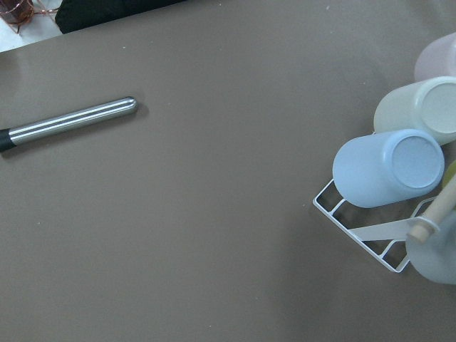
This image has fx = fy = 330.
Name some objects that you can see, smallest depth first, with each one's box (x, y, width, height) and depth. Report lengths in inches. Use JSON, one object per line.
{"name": "blue plastic cup", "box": [333, 129, 112, 79], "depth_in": 10.8}
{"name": "white cup rack", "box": [313, 180, 122, 93], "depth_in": 12.7}
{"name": "pink cup", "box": [415, 33, 41, 49], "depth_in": 13.2}
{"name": "silver metal tube", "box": [9, 97, 129, 48], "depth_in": 17.7}

